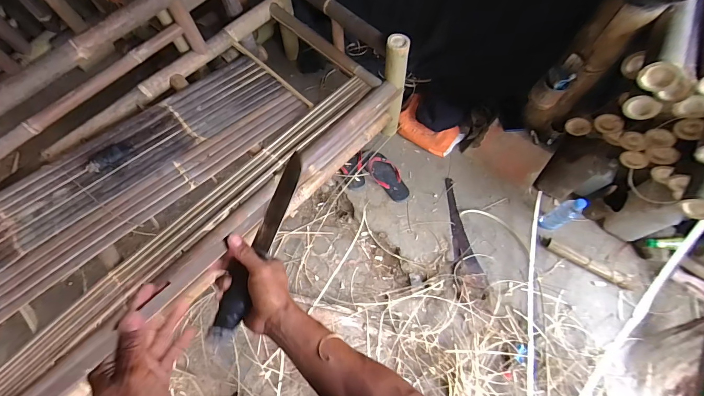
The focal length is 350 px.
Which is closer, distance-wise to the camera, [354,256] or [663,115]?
[663,115]

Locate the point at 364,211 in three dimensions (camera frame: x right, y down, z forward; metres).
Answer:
(0.050, 0.052, 1.346)

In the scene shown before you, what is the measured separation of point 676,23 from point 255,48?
1.39 m

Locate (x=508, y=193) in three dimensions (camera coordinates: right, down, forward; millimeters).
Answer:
(613, -19, 1353)

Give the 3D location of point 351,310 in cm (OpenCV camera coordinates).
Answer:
(-0.1, 39.6, 121.5)

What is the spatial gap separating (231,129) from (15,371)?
34.28 inches

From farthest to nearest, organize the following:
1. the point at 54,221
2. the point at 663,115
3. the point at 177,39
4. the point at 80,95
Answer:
the point at 177,39 → the point at 80,95 → the point at 54,221 → the point at 663,115

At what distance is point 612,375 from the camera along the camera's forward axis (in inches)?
41.16

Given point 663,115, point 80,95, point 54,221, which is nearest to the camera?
point 663,115

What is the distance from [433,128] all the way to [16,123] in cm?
134.3

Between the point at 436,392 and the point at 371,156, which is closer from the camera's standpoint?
the point at 436,392

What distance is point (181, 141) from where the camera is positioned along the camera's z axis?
3.623 ft

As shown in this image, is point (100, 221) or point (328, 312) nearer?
point (100, 221)

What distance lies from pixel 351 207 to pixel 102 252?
32.27 inches

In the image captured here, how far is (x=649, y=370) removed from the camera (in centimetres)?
103.3

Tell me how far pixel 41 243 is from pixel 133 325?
2.817 ft

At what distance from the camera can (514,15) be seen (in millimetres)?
1143

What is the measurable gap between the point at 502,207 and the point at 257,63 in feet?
3.53

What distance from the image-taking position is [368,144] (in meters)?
1.40

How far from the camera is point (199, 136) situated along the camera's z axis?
3.691ft

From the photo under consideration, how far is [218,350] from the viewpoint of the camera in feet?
3.87

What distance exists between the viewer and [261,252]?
1.557 ft

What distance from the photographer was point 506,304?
119.0 cm
